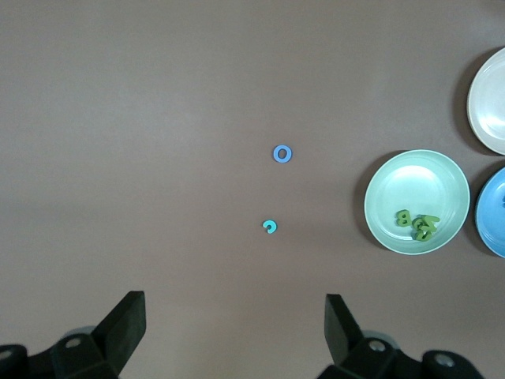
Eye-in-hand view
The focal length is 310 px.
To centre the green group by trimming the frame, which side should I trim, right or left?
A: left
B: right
A
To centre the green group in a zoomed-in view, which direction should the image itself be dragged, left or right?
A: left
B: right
A
